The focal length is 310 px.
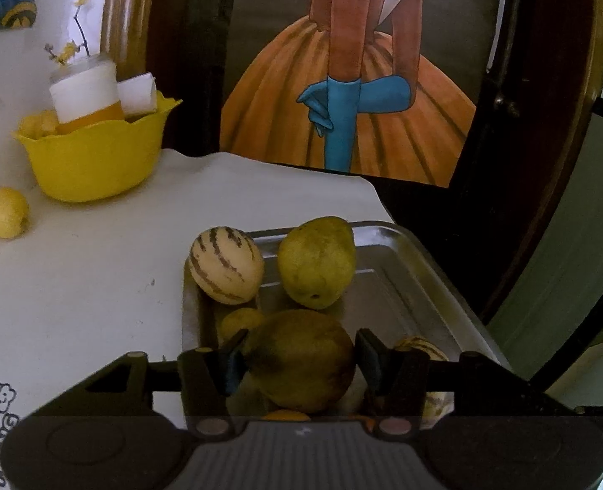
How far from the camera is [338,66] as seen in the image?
22.89 inches

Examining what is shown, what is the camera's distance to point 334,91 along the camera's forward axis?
0.61 m

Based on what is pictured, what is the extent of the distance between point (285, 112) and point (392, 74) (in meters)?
0.26

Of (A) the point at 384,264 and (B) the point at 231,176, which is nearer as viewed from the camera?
(A) the point at 384,264

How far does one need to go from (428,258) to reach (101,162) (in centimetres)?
32.9

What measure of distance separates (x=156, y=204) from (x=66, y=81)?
0.592 feet

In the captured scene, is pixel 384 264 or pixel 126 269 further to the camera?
pixel 384 264

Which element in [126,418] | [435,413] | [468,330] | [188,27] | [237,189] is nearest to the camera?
[126,418]

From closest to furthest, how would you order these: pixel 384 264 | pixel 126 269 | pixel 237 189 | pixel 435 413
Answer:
pixel 435 413, pixel 126 269, pixel 384 264, pixel 237 189

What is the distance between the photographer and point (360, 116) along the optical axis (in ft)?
2.13

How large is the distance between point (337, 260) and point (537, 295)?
696 mm

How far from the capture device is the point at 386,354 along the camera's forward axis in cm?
10.6

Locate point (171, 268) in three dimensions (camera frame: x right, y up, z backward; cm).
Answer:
(-10.7, -1.8, -23.9)

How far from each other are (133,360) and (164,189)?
30.3 centimetres

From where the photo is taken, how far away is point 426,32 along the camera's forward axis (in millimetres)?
537

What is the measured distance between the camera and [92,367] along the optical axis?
151 millimetres

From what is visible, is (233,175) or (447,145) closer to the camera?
(233,175)

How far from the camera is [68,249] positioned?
0.767 ft

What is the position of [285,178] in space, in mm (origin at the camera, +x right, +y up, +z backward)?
(-21, 91, -417)

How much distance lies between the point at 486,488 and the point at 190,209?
332 mm

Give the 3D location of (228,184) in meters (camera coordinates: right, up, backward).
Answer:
(-0.091, 0.076, -0.378)

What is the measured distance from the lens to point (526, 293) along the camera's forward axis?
0.63 m

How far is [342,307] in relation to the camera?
0.23 meters
